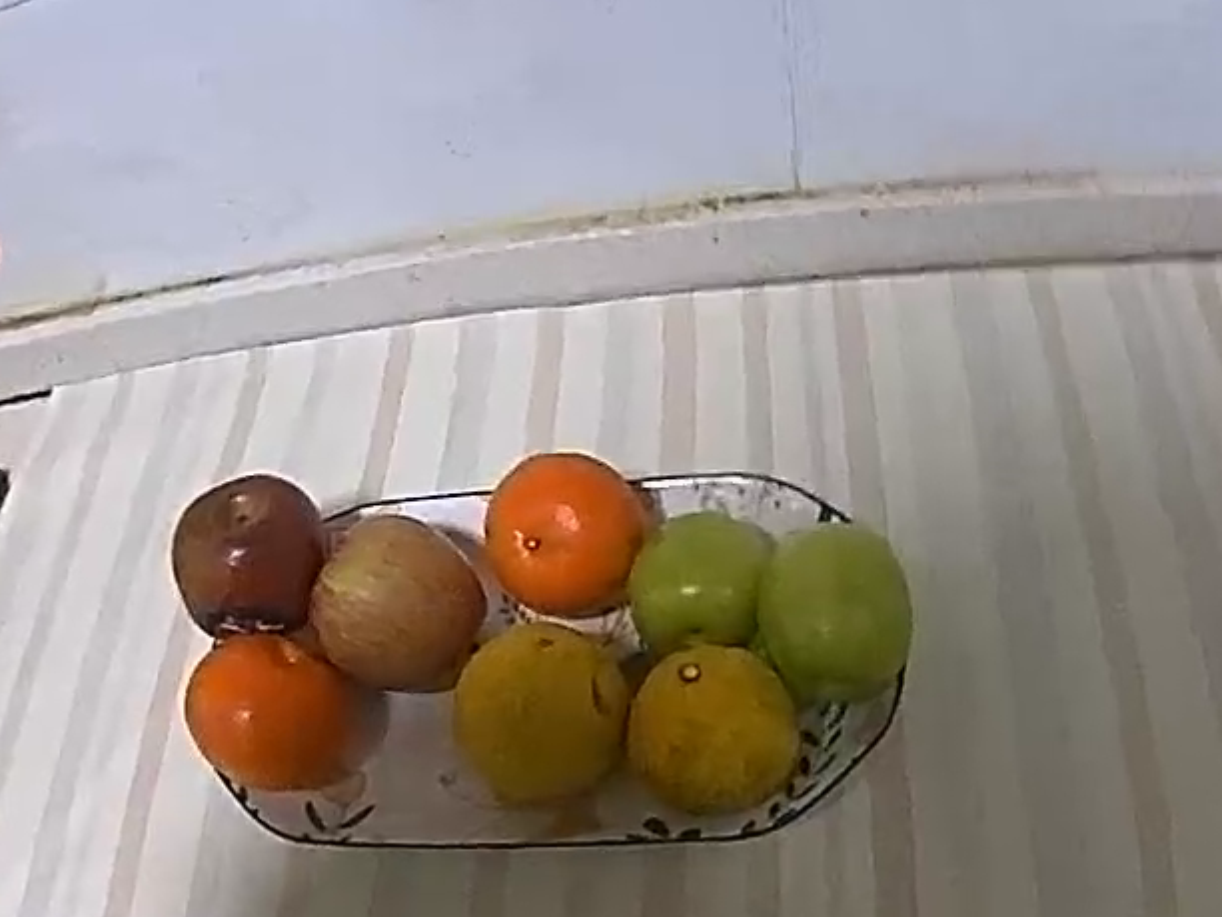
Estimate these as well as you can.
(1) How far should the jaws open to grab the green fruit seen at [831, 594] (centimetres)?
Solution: Roughly 5.2cm
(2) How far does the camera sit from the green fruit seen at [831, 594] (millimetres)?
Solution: Roughly 411mm
